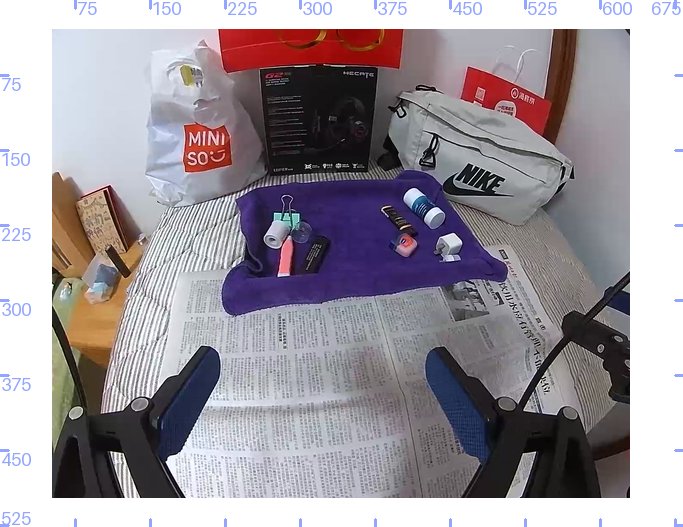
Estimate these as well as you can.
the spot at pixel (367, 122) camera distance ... 45 centimeters
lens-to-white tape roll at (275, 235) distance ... 35 centimeters
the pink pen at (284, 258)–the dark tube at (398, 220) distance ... 19 centimeters
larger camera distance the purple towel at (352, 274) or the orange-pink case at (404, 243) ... The orange-pink case
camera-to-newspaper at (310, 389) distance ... 24 centimeters
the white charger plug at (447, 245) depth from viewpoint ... 36 centimeters
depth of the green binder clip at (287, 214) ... 39 centimeters
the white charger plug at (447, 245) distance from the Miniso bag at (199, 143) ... 42 centimeters
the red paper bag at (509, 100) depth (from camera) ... 41 centimeters
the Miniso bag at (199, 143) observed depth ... 35 centimeters
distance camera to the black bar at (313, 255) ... 35 centimeters
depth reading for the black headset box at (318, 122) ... 44 centimeters
